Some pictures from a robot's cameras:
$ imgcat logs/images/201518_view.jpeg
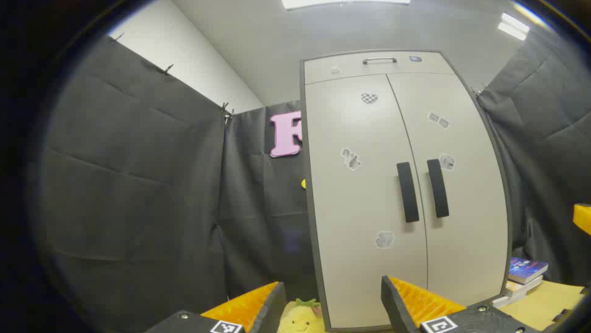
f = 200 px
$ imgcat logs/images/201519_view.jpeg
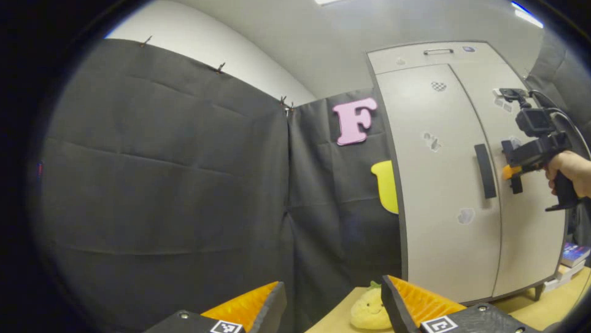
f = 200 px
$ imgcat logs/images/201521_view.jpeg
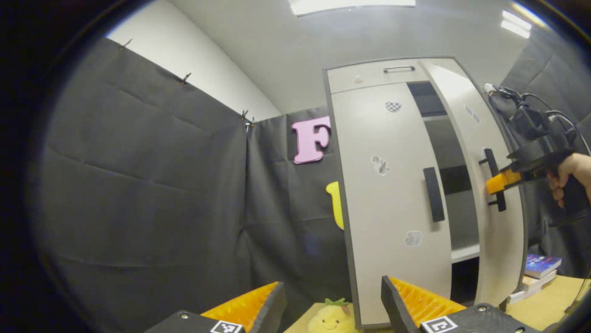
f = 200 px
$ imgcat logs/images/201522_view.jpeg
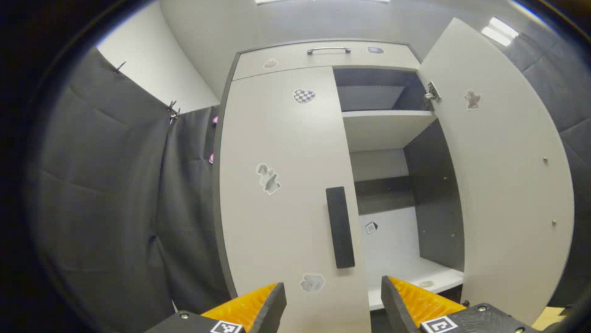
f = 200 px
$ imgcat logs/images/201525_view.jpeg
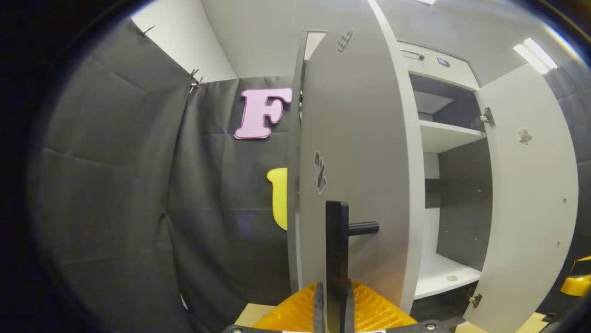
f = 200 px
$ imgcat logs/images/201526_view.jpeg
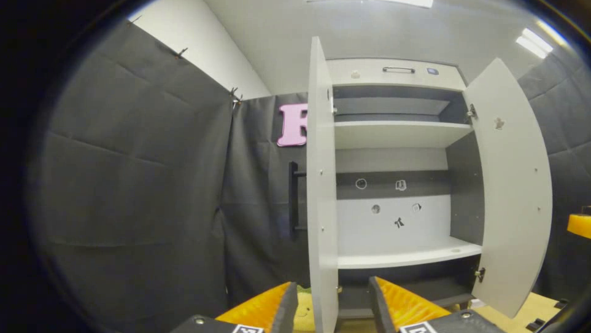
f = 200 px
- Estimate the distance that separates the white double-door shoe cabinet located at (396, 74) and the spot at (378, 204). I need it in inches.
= 10.3
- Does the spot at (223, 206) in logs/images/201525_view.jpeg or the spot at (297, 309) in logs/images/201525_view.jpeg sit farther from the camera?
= spot at (223, 206) in logs/images/201525_view.jpeg
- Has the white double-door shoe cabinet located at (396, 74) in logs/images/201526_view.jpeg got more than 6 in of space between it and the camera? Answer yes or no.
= Yes
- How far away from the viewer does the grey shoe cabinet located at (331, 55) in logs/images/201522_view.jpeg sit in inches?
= 17.5
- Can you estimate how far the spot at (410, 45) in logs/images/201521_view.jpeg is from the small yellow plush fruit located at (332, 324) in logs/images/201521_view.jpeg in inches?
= 119.8
